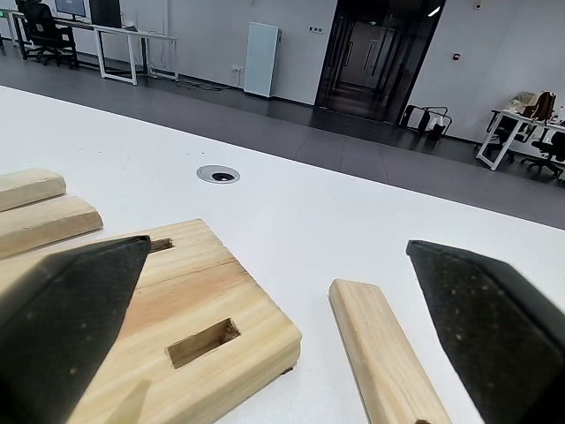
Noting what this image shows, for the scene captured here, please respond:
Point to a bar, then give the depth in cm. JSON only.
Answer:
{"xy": [380, 354], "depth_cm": 13.6}

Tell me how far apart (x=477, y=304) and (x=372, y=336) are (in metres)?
0.09

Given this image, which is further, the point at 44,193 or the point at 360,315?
the point at 44,193

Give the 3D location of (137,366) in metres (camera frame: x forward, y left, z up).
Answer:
(0.104, 0.056, -0.054)

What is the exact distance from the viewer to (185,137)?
15.05 inches

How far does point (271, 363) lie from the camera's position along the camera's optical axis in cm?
12.5

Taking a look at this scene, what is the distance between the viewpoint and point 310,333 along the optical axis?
15.8 cm

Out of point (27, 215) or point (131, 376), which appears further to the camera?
point (27, 215)

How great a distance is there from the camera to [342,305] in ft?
0.53

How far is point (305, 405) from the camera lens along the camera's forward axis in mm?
127

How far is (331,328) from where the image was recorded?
0.16 m

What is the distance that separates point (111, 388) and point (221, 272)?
0.236 ft

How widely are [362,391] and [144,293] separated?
11.9 centimetres

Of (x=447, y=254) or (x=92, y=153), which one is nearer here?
(x=447, y=254)

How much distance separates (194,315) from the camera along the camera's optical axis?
13.0cm

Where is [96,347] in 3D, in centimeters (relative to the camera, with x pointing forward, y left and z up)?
(6.5, 4.5, -2.9)

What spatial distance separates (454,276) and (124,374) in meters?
0.12

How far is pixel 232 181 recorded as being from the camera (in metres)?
0.30
